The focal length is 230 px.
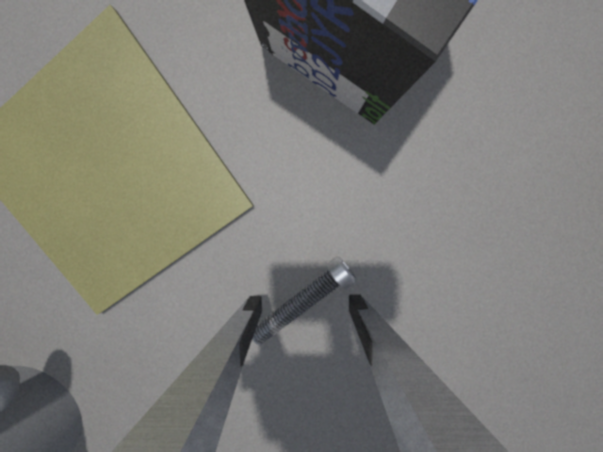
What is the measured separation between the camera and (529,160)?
0.110 meters

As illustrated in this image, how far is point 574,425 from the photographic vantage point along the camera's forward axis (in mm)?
131

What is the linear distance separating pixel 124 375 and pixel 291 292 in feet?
0.377

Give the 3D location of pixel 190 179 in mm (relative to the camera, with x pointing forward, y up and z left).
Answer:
(116, 23, 55)

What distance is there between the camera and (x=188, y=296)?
5.12 inches

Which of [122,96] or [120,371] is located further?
[120,371]

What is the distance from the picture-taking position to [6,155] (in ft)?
0.389

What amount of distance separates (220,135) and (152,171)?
0.039m

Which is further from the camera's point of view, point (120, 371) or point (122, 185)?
point (120, 371)

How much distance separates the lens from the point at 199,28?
108 millimetres

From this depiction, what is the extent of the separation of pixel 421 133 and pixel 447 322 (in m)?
0.098

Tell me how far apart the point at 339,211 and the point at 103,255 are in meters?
0.127

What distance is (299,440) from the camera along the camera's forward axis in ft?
0.466

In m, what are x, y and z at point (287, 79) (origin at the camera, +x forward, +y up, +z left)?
(0.110, 0.068, 0.006)

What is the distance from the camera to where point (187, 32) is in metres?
0.108

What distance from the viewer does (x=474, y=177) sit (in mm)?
112
